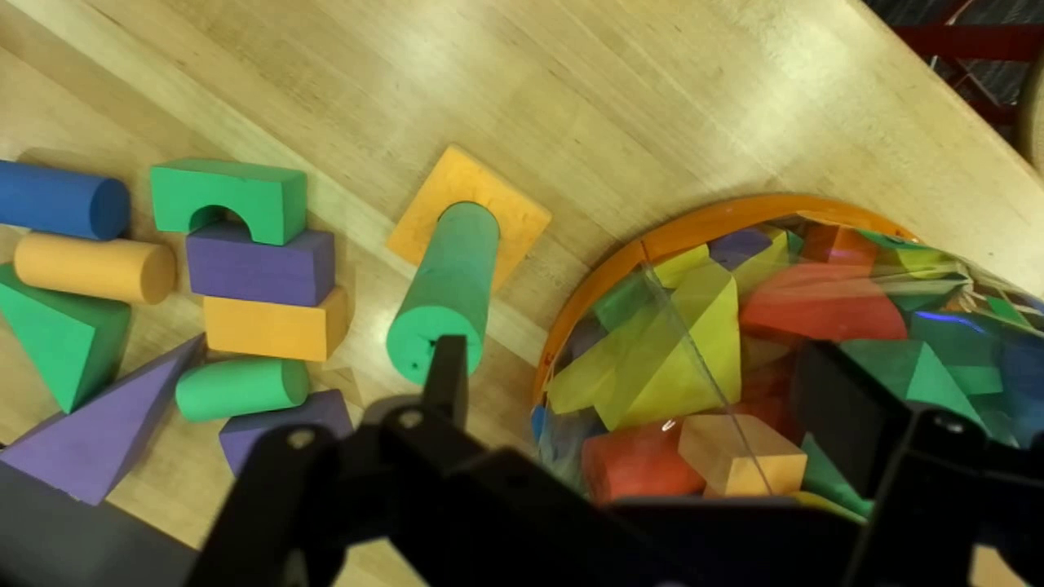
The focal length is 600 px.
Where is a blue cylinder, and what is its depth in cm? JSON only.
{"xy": [63, 202], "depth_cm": 34.2}
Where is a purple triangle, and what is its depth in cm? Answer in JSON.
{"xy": [81, 449], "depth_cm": 40.1}
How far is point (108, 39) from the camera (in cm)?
34.6
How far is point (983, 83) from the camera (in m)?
1.211
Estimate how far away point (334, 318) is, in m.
0.375
